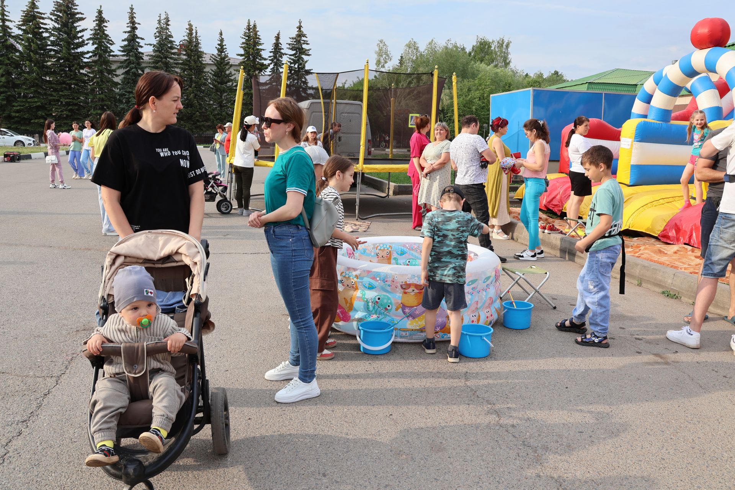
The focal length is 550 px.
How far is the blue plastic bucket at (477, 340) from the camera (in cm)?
464.8
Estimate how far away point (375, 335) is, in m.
4.68
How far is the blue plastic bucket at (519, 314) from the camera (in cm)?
534.0
